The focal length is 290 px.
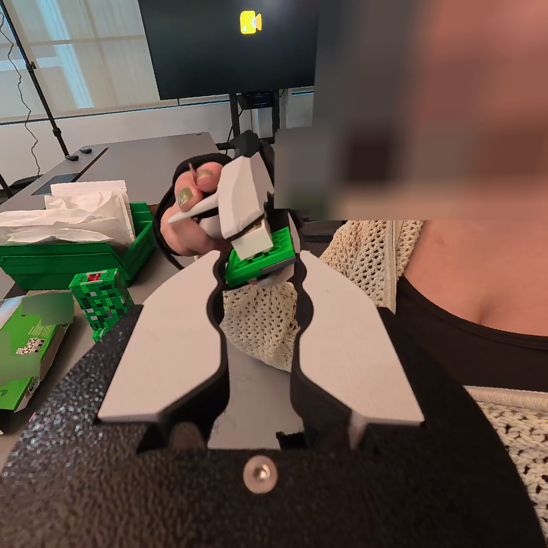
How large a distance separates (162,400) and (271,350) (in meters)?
0.275

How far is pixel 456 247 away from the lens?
11.71 inches

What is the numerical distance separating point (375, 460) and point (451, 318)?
0.815ft

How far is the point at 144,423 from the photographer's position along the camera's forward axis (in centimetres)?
5.9

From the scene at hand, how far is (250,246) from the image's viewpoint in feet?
0.410

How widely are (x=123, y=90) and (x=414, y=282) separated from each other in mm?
4259

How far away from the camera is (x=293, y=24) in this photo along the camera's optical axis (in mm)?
2346

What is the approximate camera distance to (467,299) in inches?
10.67

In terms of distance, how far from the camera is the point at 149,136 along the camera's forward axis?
12.024 feet

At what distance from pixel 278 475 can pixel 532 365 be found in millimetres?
254

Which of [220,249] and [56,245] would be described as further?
[56,245]

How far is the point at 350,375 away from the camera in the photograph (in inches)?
2.86

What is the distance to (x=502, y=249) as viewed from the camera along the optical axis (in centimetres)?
26.7

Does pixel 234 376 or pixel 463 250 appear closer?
pixel 463 250

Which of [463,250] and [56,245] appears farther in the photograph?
[56,245]

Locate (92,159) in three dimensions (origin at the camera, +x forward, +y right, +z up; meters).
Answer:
(1.340, -0.885, 0.558)

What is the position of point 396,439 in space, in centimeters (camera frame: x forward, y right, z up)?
(6.0, 2.5, -3.4)

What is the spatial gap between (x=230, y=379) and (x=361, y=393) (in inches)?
15.97

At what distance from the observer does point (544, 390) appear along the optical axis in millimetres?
210

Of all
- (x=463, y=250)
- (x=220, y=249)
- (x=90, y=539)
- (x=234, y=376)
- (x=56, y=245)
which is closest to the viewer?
(x=90, y=539)

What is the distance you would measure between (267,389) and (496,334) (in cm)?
29.1

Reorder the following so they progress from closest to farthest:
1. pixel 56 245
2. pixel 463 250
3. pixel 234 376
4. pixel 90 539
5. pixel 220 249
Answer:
pixel 90 539 < pixel 220 249 < pixel 463 250 < pixel 234 376 < pixel 56 245

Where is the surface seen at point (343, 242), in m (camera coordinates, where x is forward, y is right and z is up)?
(0.391, 0.092, 0.042)
